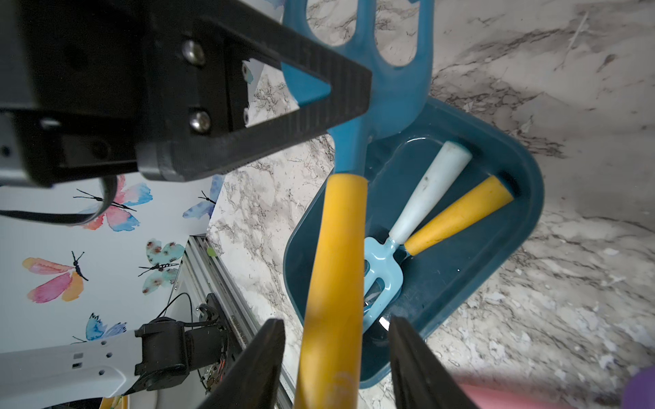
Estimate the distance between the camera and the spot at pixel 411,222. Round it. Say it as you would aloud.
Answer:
twenty-two centimetres
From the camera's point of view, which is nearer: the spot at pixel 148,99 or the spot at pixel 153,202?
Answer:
the spot at pixel 148,99
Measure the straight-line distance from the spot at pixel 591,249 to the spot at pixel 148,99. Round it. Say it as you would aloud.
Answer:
twenty-seven centimetres
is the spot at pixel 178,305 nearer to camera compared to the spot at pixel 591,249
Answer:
no
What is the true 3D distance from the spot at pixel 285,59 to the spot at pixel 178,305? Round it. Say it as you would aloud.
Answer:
seventy-three centimetres
